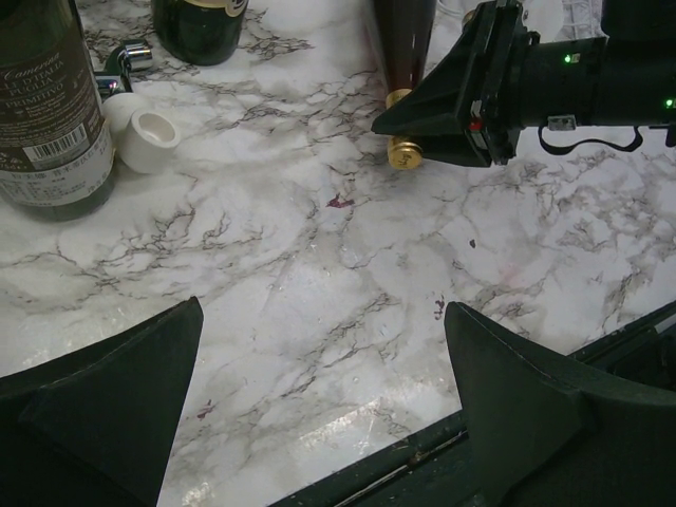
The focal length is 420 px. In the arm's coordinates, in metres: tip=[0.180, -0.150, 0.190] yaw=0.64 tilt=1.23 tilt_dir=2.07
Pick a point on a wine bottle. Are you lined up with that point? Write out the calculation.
Wine bottle: at (399, 23)
Spot straight below the gripper: (244, 358)
Gap right in the image: about 0.102 m
Gap up in the image: about 0.286 m
Image right, in the arm's axes = (cos(yaw), sin(yaw)) = (cos(0.64), sin(0.64)) = (0.802, 0.597)
Image up, in the arm's axes = (-sin(yaw), cos(yaw)) = (-0.597, 0.802)
Move = gap right * image right + gap up * image up = 0.102 * (0.802, 0.597) + 0.286 * (-0.597, 0.802) = (-0.089, 0.290) m
Target = tip + move = (0.180, -0.150) + (-0.089, 0.290) = (0.091, 0.140) m
Length of the move = sqrt((-0.089)^2 + 0.290^2) = 0.303 m
Lined up (within 0.02 m)? 0.303 >= 0.02, so no
